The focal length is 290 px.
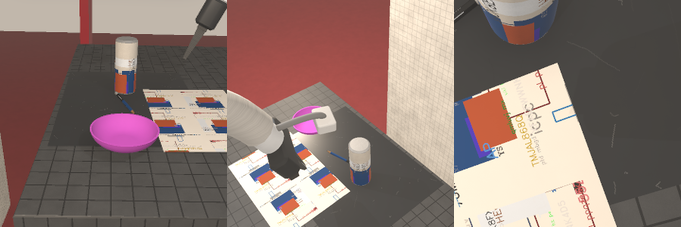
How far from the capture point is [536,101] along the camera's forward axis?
0.236 meters

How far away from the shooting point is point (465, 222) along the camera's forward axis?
0.750 ft

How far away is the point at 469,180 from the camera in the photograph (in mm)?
229

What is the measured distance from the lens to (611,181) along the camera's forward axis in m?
0.242

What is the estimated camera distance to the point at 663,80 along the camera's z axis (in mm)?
247

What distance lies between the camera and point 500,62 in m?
0.233
